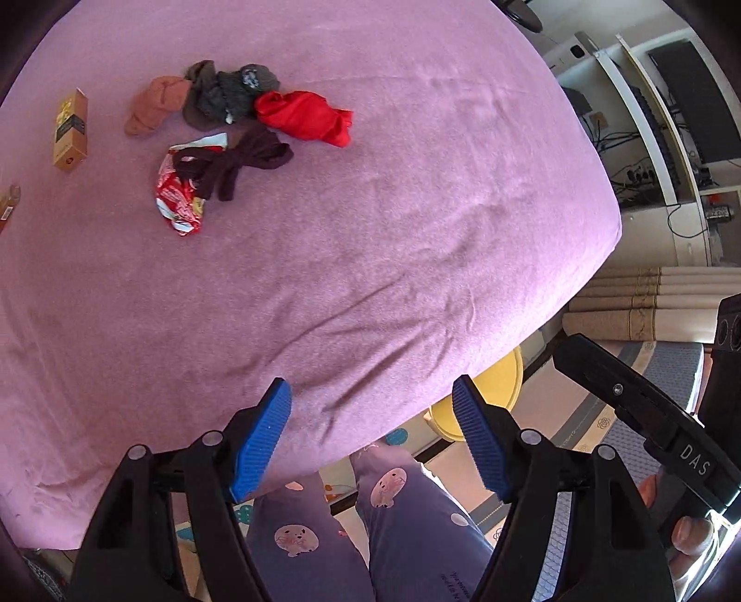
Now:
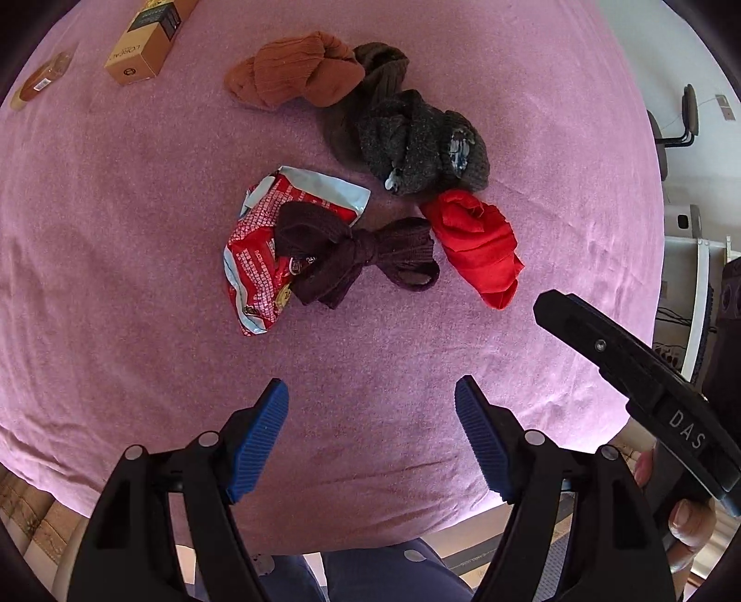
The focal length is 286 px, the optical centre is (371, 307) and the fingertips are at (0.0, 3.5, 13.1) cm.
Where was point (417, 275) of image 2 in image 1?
[279, 157]
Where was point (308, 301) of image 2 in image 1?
[207, 195]
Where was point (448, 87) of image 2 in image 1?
[251, 58]
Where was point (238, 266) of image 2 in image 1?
[164, 200]
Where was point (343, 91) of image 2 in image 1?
[183, 96]
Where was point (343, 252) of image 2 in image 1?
[216, 162]
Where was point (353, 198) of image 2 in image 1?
[217, 141]
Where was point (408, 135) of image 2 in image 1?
[223, 91]
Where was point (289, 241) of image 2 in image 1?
[182, 170]
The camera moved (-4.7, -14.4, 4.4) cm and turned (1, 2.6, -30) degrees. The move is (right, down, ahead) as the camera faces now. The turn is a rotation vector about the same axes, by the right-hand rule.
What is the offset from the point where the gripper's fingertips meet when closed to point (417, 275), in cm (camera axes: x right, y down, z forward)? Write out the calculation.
Match in image 1: (279, 157)
Lens distortion: too large to triangulate
Depth by eye ≈ 18.5 cm
Right of the camera = (x - centre x) × depth / focal length = (417 - 371) × 18.5 / 286 = 3.0 cm
Down from the camera = (y - centre y) × depth / focal length = (275 - 307) × 18.5 / 286 = -2.1 cm
Offset = (right, down, depth) - fingertips = (3.0, -2.1, 18.5) - (0.0, 3.5, 13.1) = (3.0, -5.6, 5.4) cm
Between the fingers? no
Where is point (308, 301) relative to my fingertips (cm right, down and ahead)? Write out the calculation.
Match in image 1: (207, 195)
Lens distortion: too large to triangulate
Depth by eye ≈ 14.9 cm
Right of the camera = (x - centre x) × depth / focal length = (308 - 371) × 14.9 / 286 = -3.3 cm
Down from the camera = (y - centre y) × depth / focal length = (301 - 307) × 14.9 / 286 = -0.3 cm
Offset = (right, down, depth) - fingertips = (-3.3, -0.3, 14.9) - (0.0, 3.5, 13.1) = (-3.3, -3.8, 1.8) cm
Between the fingers? no
